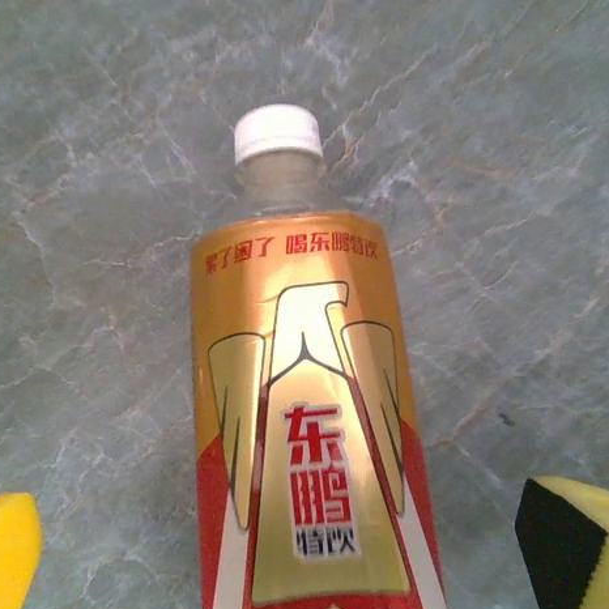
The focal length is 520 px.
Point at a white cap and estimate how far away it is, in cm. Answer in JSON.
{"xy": [279, 133], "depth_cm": 16.6}
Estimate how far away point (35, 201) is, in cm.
21.2
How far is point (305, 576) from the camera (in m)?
0.124
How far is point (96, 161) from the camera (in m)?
0.215
